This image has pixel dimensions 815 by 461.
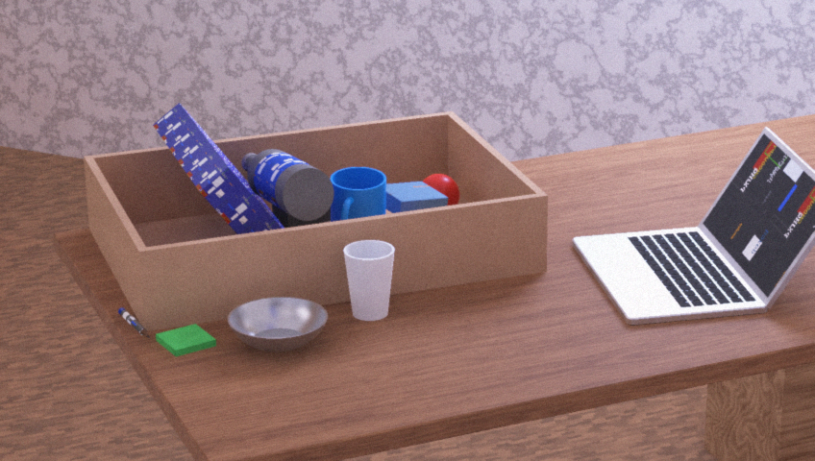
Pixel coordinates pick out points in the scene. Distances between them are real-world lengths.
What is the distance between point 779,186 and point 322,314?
27.63 inches

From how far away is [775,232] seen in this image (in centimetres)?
291.1

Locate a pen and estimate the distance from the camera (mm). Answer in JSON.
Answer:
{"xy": [133, 322], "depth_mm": 2822}

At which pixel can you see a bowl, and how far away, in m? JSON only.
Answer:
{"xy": [278, 323], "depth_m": 2.815}

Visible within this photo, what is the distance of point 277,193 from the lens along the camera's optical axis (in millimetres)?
2904

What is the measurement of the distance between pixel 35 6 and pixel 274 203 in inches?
126.36

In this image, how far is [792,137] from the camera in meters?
3.520

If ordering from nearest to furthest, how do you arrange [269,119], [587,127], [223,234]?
[223,234] → [587,127] → [269,119]

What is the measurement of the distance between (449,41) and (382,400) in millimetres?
2926

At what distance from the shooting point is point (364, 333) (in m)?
2.801

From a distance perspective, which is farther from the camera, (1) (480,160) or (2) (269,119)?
(2) (269,119)

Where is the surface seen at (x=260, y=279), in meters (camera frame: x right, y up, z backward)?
(-0.204, -0.069, -2.844)

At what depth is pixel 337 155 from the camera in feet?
10.648

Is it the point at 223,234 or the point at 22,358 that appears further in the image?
the point at 22,358

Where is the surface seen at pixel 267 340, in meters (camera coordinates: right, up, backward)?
(-0.185, -0.146, -2.705)

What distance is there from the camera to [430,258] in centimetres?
292.1

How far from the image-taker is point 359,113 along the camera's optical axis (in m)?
5.639

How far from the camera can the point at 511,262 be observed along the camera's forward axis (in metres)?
2.968

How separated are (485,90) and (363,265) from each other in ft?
8.858
